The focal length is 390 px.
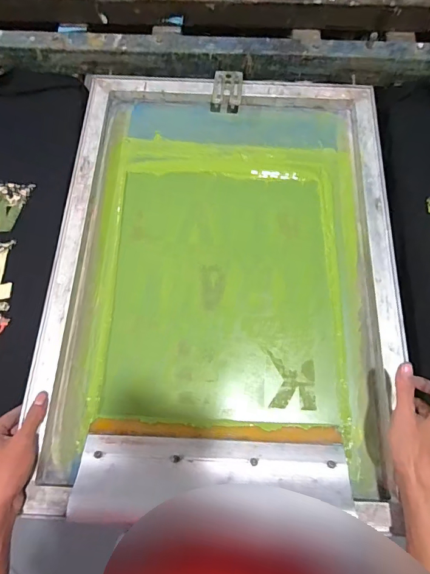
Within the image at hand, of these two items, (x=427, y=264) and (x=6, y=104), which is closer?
(x=427, y=264)

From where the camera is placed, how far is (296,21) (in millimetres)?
789

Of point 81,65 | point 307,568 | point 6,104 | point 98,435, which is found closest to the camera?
point 307,568

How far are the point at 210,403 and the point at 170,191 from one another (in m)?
0.350

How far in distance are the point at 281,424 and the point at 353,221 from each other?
0.344m

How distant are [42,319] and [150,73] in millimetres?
510

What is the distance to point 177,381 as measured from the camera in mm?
552

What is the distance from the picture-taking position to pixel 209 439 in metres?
0.504

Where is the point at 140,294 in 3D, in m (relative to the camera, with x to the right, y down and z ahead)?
(-0.114, 0.012, 0.601)

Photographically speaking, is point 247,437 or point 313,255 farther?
point 313,255

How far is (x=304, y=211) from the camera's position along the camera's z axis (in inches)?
25.34

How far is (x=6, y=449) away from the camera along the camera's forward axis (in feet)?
1.480

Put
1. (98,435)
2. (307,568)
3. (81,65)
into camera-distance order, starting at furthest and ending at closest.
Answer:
(81,65) > (98,435) > (307,568)

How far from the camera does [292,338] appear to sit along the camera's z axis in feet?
1.868

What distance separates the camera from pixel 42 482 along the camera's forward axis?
50.0cm

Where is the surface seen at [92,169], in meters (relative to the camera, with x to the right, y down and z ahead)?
(-0.206, -0.197, 0.654)

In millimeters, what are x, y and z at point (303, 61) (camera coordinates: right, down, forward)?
(166, -419, 728)

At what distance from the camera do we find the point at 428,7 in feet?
2.514

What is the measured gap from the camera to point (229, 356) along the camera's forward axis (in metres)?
0.562

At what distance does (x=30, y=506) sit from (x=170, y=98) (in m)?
0.680

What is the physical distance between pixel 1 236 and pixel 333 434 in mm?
598

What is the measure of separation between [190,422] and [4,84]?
774mm

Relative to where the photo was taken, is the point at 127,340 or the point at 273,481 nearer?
the point at 273,481
